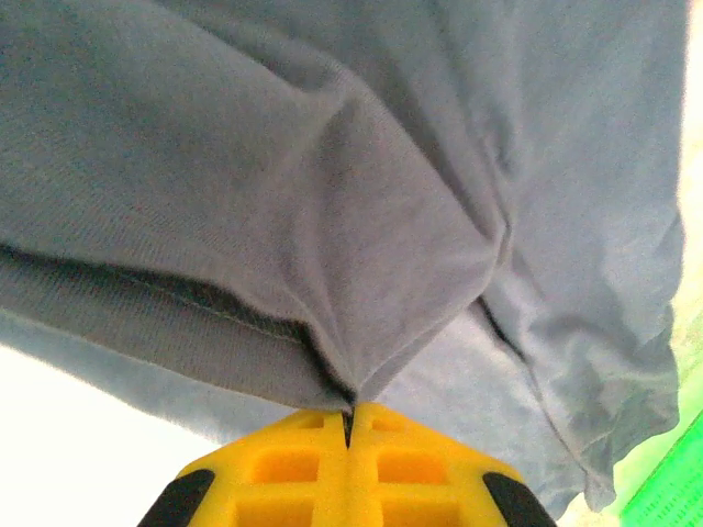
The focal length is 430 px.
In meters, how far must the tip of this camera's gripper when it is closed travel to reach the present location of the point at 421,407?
0.135

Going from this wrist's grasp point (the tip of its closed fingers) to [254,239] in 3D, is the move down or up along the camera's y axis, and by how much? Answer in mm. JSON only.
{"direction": "up", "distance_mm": 41}

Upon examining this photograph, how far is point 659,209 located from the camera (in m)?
0.205

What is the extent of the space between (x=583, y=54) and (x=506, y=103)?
0.038 metres

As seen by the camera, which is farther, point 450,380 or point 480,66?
point 450,380

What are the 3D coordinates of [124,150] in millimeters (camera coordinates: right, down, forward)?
(-48, -26, 94)

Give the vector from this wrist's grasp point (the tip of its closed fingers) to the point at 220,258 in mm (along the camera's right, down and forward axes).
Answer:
(-30, -36, 9)

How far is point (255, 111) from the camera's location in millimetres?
100

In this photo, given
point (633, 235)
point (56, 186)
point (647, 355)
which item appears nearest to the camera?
point (56, 186)

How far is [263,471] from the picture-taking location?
71mm

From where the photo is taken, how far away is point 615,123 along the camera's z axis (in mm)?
169

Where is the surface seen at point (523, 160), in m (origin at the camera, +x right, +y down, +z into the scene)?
(0.064, -0.038, 0.153)

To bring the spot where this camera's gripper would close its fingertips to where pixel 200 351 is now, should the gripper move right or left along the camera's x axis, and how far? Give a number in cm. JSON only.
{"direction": "left", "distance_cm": 3.5}

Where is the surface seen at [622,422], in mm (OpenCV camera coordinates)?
(228, 127, 350)

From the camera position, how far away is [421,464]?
0.072 m

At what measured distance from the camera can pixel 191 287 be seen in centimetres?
10.2

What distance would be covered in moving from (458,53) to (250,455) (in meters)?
0.114

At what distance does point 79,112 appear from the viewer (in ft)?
0.297

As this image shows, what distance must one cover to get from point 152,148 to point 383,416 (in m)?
0.076

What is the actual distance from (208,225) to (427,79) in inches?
2.86

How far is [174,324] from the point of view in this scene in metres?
0.100

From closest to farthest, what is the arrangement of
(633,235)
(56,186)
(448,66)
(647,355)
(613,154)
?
(56,186), (448,66), (613,154), (633,235), (647,355)

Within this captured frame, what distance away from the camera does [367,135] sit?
0.117 metres

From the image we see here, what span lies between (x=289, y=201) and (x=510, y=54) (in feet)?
0.264

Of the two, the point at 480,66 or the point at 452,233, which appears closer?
the point at 480,66

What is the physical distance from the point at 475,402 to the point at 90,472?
18.3 cm

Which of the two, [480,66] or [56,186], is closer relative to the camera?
[56,186]
